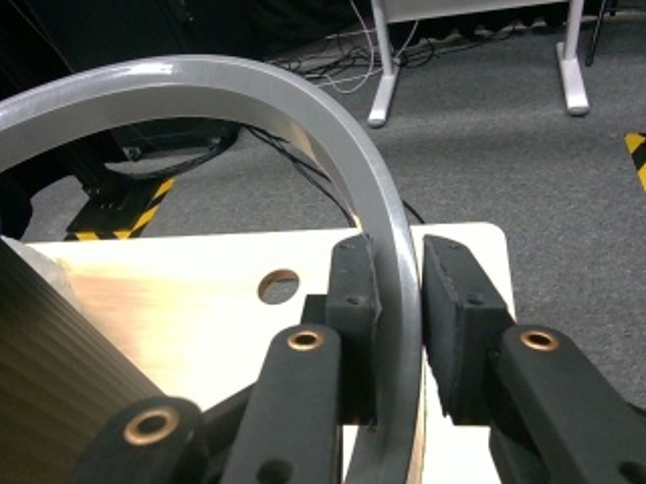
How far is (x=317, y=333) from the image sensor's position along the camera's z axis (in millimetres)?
72

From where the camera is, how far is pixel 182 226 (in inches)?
65.18

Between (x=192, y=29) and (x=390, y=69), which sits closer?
(x=192, y=29)

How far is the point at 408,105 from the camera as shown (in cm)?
180.1

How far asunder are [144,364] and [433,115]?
4.985ft

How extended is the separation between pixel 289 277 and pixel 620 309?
3.013 ft

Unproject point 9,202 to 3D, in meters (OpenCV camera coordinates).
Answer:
(-1.113, -0.140, 1.645)

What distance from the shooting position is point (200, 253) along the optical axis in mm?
573

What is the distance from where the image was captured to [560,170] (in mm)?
1349

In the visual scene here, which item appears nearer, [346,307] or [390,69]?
[346,307]

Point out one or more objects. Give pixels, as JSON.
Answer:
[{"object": "grey ring", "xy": [235, 85]}]

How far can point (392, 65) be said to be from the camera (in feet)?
6.289

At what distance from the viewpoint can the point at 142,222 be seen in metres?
1.731

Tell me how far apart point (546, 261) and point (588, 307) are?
0.167 metres

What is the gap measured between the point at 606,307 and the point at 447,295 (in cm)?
116.8

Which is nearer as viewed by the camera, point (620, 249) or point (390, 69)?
point (620, 249)

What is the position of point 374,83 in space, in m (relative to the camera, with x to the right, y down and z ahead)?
(0.235, -0.715, 1.962)

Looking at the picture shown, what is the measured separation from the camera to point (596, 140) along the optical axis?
139.6cm
